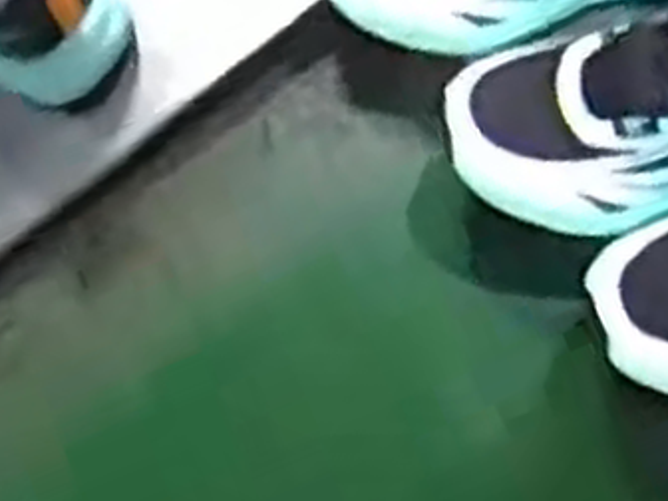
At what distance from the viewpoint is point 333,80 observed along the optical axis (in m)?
0.77

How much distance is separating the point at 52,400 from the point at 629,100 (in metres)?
0.32

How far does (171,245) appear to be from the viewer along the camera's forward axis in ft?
2.51

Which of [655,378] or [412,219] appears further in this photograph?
[412,219]

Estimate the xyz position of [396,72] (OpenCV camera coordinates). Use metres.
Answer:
(0.031, -0.089, 0.764)

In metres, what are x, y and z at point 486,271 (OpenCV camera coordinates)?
(0.074, 0.010, 0.742)

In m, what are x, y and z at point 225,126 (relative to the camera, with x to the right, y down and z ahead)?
(-0.054, -0.062, 0.759)

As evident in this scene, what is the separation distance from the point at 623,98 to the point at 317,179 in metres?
0.17

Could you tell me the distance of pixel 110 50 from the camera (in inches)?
28.54

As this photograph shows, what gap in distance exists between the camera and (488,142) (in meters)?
0.68

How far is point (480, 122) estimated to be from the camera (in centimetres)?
68.6

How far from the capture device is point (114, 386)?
76.8 cm

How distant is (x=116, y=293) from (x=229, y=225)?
0.07 metres

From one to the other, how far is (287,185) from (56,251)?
118 mm

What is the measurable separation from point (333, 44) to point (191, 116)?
8.0cm

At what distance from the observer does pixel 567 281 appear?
0.73m

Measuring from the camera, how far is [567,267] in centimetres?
73.1

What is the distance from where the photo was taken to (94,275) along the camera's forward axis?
0.76m

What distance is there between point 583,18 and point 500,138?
8.5 cm
